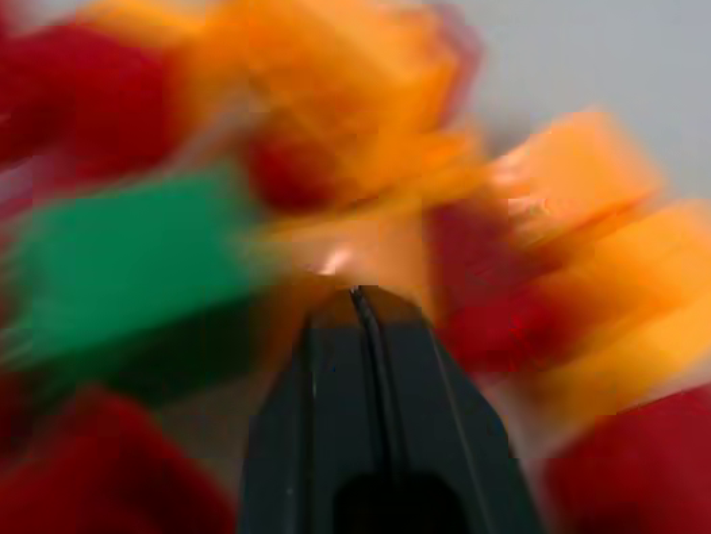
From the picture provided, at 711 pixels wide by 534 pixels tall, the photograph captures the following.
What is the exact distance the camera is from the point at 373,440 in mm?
60

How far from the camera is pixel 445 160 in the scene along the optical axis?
0.131m

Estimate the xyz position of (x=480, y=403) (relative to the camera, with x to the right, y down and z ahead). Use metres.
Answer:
(0.015, 0.017, 0.067)

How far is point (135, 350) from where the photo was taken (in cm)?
8.3

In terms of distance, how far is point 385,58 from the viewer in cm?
11.2

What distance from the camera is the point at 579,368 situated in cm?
11.5

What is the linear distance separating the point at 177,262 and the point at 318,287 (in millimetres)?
28

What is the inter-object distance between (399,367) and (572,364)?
64mm

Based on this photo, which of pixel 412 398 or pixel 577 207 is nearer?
pixel 412 398

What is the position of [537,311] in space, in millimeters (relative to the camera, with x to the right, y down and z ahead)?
(39, 10, 116)

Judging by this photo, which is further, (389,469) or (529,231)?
(529,231)

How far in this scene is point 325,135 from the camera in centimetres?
12.2

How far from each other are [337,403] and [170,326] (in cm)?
3.4

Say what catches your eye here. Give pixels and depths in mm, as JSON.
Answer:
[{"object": "green block", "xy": [126, 277], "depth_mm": 84}]

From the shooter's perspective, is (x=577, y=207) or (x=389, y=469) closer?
(x=389, y=469)

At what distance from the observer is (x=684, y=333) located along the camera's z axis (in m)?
0.110

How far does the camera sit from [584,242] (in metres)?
0.123
